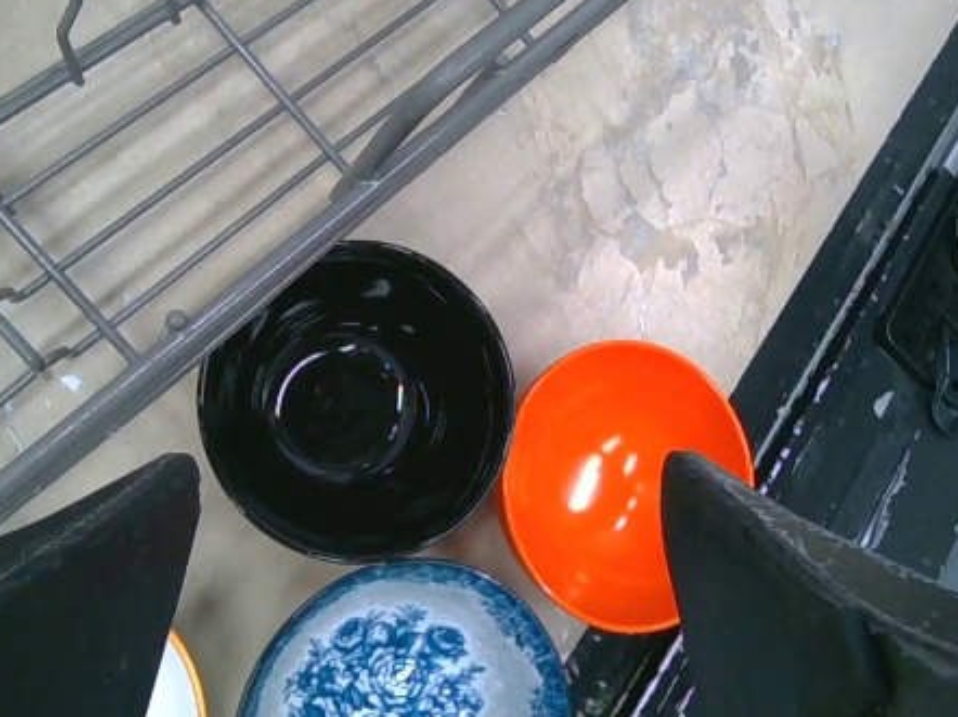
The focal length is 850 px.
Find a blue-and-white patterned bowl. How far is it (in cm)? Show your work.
Location: (404, 713)
Endpoints: (243, 701), (566, 701)
Size in pixels = 566 - 243 = 323 px
Real size: about 11.3 cm
Distance = focal length * real size / size in pixels = 850 * 11.3 / 323 = 29.7 cm
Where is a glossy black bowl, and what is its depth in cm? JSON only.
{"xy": [356, 410], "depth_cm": 33.5}
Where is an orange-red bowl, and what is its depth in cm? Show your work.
Location: (620, 403)
Endpoints: (554, 598), (680, 358)
Size in pixels = sqrt((680 - 554)^2 + (598 - 358)^2) = 271 px
Real size: about 10.8 cm
Distance = focal length * real size / size in pixels = 850 * 10.8 / 271 = 33.9 cm
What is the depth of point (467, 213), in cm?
38.6
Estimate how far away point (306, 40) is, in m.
0.373
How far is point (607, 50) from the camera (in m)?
0.433
